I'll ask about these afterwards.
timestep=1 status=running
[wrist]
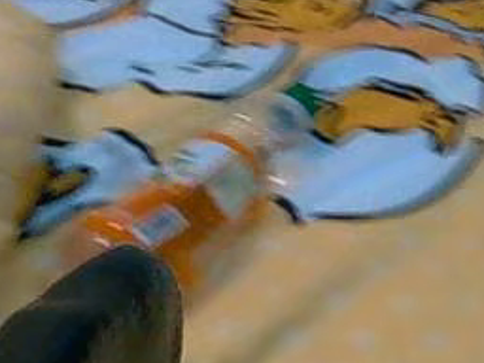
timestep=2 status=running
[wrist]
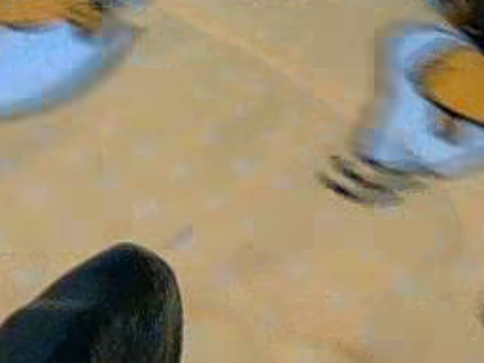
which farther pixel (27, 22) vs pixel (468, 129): pixel (27, 22)
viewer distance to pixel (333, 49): 46 cm
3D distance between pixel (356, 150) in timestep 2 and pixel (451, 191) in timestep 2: 5 cm
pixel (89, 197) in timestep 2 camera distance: 34 cm
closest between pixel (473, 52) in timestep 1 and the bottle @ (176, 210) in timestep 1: the bottle @ (176, 210) in timestep 1
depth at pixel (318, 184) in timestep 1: 43 cm
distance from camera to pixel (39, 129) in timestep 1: 41 cm
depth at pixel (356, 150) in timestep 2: 38 cm
